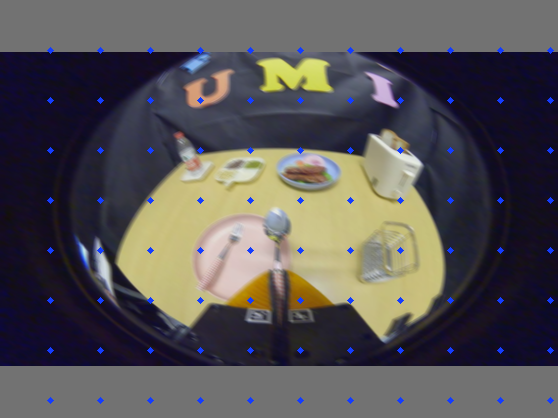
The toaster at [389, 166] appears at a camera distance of 27.3cm.
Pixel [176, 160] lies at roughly 72.6cm from the camera.
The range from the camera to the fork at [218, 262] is 24.7cm.
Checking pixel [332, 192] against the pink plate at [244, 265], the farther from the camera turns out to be pixel [332, 192].
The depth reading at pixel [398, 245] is 24.9cm.
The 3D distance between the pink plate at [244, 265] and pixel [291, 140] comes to 70.1cm.
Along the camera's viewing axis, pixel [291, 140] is 65.6cm out.
